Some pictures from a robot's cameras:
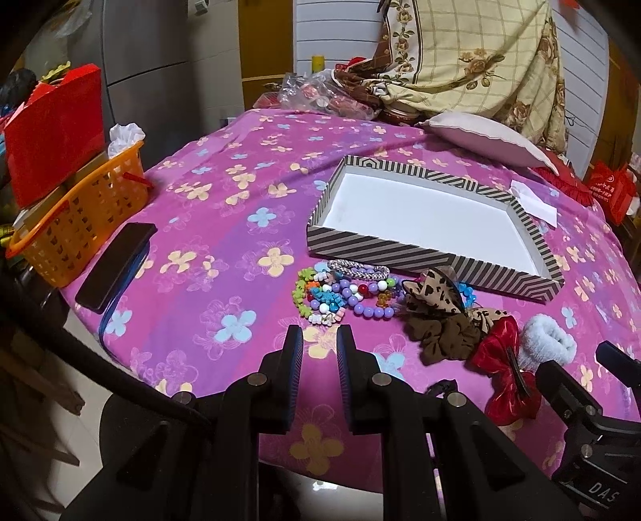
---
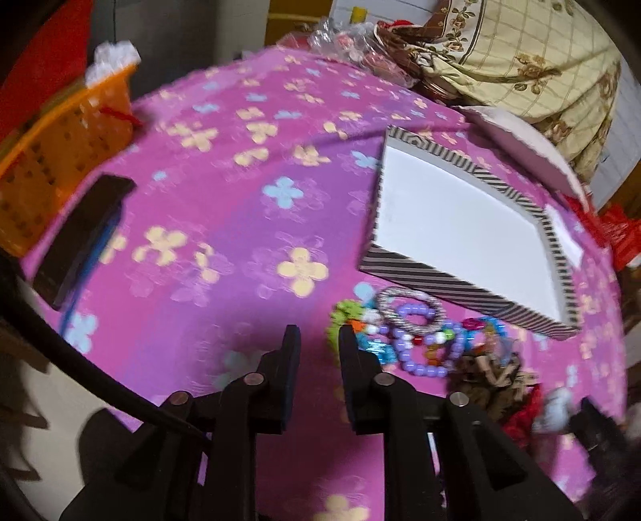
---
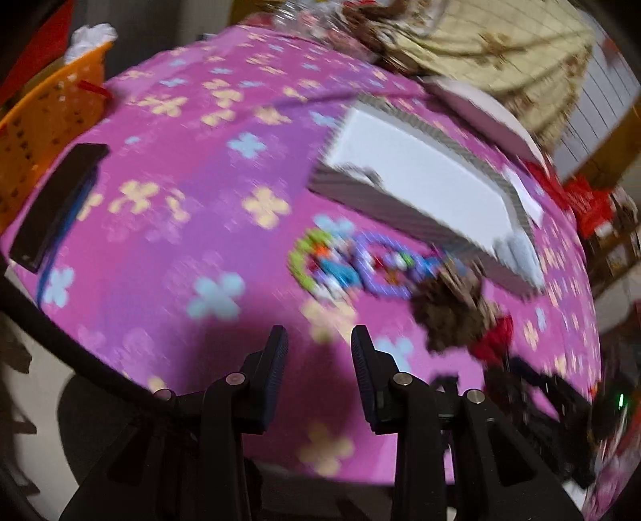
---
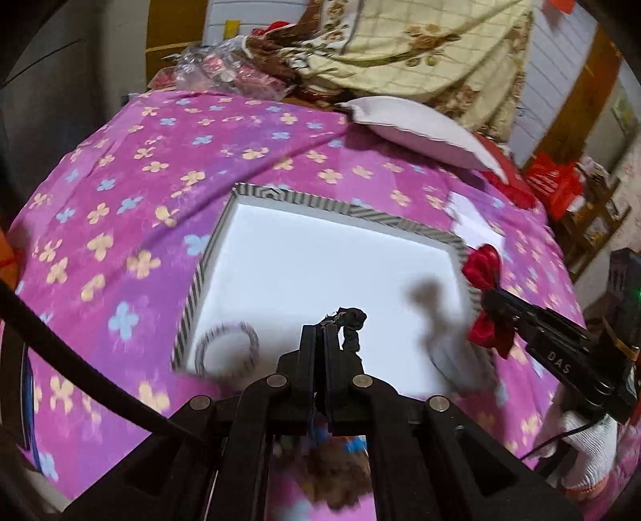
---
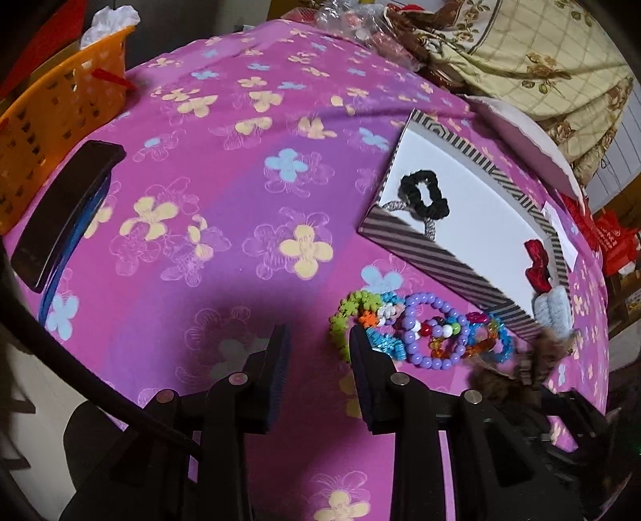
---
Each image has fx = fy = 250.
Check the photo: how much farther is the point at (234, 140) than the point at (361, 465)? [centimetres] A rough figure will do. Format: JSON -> {"estimate_cm": 8}
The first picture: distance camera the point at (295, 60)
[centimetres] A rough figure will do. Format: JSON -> {"estimate_cm": 96}
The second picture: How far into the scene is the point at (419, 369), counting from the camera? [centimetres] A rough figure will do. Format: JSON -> {"estimate_cm": 16}
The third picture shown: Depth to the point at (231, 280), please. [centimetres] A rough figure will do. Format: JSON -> {"estimate_cm": 17}
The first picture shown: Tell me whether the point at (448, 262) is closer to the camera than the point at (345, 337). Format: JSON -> {"estimate": false}
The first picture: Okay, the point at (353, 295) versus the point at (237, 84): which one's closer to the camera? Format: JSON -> {"estimate": "point at (353, 295)"}
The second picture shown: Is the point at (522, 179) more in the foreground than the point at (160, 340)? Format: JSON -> {"estimate": false}
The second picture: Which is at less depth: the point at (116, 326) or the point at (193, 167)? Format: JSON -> {"estimate": "point at (116, 326)"}
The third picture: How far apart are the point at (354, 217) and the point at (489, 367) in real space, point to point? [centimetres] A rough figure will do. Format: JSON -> {"estimate_cm": 20}
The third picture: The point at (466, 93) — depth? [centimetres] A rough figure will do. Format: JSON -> {"estimate_cm": 40}
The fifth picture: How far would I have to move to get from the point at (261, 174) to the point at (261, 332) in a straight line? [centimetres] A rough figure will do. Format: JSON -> {"estimate_cm": 13}
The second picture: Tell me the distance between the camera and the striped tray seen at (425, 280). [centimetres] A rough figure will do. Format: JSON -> {"estimate_cm": 19}
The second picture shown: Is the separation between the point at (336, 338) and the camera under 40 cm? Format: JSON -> {"estimate": true}
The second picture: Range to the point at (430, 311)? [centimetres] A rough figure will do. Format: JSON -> {"estimate_cm": 19}
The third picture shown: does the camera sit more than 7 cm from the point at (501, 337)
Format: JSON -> {"estimate": true}
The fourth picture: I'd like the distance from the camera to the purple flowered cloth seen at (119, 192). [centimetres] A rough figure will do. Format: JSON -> {"estimate_cm": 27}
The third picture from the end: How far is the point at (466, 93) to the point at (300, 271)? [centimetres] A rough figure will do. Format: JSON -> {"estimate_cm": 61}
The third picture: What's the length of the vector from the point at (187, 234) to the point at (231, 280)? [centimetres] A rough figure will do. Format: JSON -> {"estimate_cm": 5}
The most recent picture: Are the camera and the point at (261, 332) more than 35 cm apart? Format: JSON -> {"estimate": false}
